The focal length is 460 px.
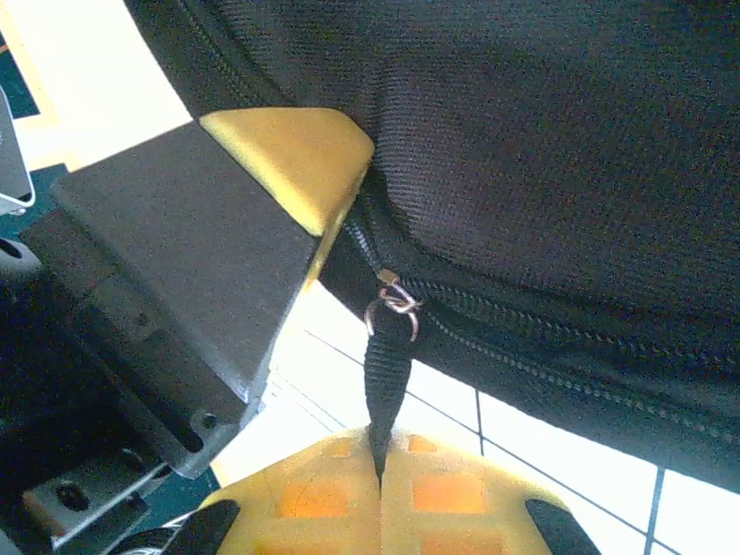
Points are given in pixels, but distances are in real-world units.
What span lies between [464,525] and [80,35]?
48.3cm

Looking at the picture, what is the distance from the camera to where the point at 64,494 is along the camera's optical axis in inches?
3.03

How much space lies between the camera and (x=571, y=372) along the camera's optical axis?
0.095 m

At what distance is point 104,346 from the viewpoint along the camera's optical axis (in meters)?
0.094

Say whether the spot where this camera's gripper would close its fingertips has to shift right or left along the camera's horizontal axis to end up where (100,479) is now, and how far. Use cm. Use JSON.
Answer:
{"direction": "left", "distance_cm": 5.2}

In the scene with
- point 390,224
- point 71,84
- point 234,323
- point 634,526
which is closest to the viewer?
point 234,323

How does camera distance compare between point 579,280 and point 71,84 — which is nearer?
point 579,280

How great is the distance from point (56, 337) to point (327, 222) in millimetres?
59

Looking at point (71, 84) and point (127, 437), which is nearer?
point (127, 437)

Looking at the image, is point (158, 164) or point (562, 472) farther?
point (562, 472)

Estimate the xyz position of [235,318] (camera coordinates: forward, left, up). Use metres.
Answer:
(0.089, 0.026, -0.007)

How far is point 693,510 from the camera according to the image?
194mm

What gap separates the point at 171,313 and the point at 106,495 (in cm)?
3.4

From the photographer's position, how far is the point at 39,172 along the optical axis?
398mm

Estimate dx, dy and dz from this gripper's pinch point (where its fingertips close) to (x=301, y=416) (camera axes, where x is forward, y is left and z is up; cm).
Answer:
(48.3, 8.8, -13.5)

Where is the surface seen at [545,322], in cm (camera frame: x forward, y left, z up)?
(9.7, -3.7, -0.8)

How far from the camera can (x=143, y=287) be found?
0.088 meters

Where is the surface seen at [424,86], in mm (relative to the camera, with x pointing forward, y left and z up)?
(105, -13, 45)

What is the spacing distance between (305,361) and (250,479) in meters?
0.414

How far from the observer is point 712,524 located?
189mm

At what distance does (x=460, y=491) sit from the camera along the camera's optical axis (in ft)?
0.230

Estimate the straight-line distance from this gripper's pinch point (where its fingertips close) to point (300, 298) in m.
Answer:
0.036

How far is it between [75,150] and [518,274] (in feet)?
1.454

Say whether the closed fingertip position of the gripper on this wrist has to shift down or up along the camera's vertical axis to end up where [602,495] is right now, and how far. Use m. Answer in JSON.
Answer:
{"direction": "down", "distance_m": 0.074}

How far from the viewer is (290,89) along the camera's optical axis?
12.4cm

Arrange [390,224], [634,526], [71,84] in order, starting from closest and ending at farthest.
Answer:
1. [390,224]
2. [634,526]
3. [71,84]
